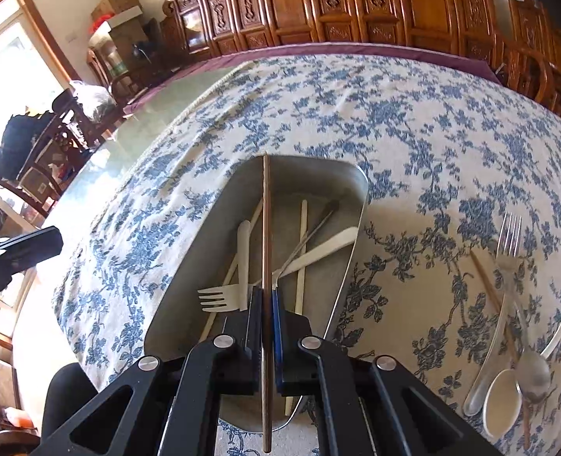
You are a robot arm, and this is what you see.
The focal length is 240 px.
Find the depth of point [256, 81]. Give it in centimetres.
47.7 cm
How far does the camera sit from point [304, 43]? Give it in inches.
37.1 in
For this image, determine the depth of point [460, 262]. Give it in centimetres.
16.9 cm
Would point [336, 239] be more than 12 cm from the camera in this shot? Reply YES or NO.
YES
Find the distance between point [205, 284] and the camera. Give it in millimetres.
200 mm
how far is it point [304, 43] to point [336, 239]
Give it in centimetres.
119.4 cm
